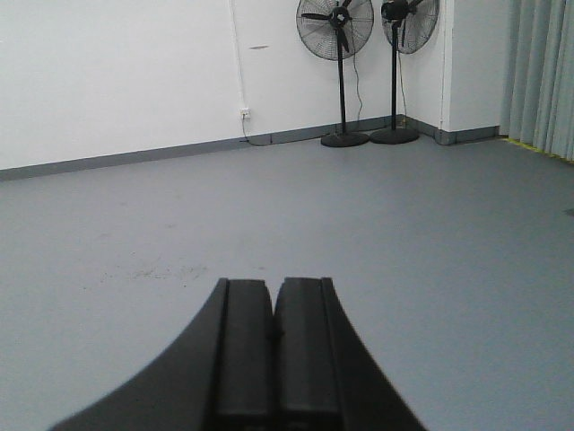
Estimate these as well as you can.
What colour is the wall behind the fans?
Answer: The wall is white.
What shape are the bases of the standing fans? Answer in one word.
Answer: Round
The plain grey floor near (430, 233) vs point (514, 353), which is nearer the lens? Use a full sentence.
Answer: Comparing the plain grey floor near (430, 233) and point (514, 353), the smaller distance from the camera belongs to point (514, 353).
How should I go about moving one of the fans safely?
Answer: Switch it off and unplug it first, then hold it by the pole and keep it upright while minding the cord.
